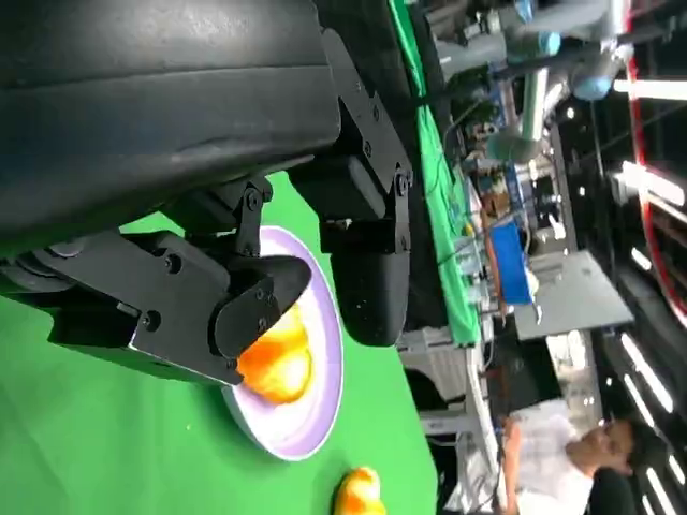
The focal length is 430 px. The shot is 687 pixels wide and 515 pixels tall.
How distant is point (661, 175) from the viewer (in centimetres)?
548.9

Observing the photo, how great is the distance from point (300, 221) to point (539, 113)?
1381mm

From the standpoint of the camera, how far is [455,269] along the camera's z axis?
115.6 cm

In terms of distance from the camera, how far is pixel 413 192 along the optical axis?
3.588 ft

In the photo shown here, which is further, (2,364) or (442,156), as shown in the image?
(442,156)

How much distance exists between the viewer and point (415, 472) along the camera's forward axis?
69.4 cm

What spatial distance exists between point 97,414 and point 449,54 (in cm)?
173.0

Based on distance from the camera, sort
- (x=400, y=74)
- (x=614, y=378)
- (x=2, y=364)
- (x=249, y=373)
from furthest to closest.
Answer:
(x=614, y=378) → (x=400, y=74) → (x=249, y=373) → (x=2, y=364)

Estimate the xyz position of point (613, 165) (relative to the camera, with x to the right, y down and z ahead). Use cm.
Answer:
(363.4, -129.2, 576.2)

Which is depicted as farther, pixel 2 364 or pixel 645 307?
pixel 645 307

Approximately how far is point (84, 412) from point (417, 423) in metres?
0.66

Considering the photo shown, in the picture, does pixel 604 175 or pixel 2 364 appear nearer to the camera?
pixel 2 364

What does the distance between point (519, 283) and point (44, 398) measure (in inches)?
47.82

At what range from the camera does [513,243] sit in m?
1.21

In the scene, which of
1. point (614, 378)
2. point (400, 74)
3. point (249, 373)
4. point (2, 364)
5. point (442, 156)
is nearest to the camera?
point (2, 364)

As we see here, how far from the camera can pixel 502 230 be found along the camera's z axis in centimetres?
121.7

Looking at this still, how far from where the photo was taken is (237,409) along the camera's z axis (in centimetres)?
28.3

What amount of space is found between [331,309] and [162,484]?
0.26 metres

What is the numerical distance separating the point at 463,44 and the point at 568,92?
507 mm

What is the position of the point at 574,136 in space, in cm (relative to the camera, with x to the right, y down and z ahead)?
(319.4, -174.2, 594.2)

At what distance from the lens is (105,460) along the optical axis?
8.36 inches

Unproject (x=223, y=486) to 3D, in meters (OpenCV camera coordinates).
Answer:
(-0.085, 0.155, 0.284)

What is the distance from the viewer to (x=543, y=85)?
1.50 m
